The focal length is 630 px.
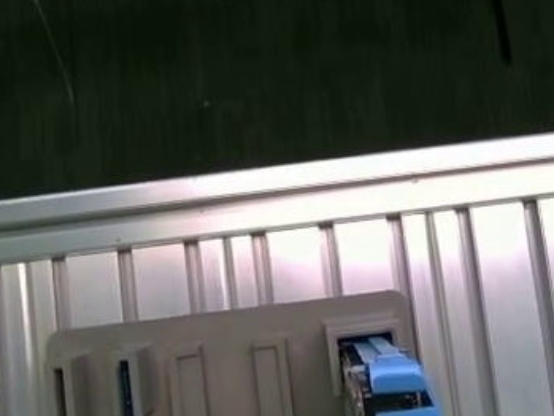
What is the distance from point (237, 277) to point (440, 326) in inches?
4.67

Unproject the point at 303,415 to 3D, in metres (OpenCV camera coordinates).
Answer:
(0.015, 0.113, 0.341)

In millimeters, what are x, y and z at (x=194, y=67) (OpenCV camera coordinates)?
(-149, -256, 1159)

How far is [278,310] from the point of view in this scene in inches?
13.69

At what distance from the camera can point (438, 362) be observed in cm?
34.9

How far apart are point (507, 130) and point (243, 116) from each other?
0.47 m

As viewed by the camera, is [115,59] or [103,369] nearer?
[103,369]

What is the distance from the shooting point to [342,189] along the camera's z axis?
0.36 meters

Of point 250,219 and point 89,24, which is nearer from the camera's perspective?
point 250,219

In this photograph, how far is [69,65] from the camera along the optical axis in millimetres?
1180

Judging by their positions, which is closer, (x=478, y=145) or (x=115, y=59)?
(x=478, y=145)

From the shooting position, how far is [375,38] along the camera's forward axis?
1.14 metres

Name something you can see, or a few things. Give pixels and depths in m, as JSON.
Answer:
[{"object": "disk", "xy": [392, 405], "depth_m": 0.208}]

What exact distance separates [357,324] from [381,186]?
0.262 feet

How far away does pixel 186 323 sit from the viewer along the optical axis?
0.35 meters

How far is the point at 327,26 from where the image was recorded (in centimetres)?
114.7

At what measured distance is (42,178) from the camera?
116.6 cm

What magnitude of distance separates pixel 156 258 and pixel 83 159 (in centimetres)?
85.7
